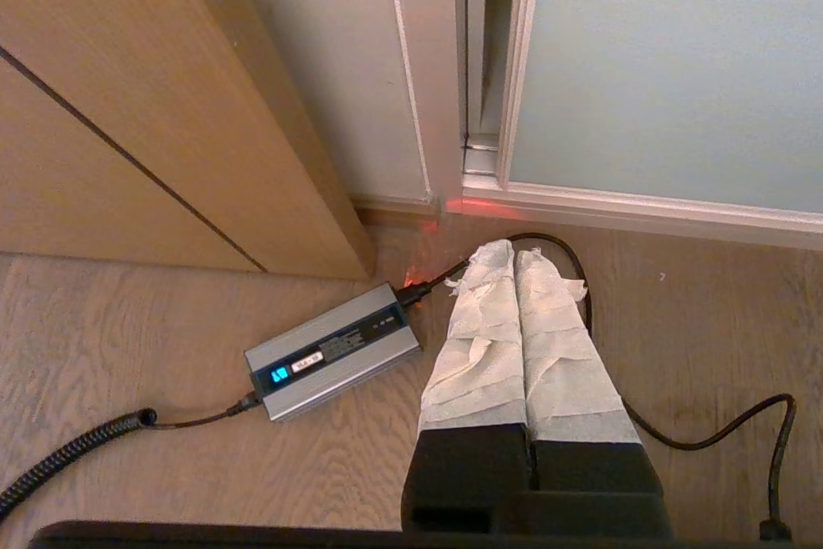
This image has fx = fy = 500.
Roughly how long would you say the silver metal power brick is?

My estimate is 20.9 centimetres.

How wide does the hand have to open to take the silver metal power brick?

Just about 10.3 centimetres.

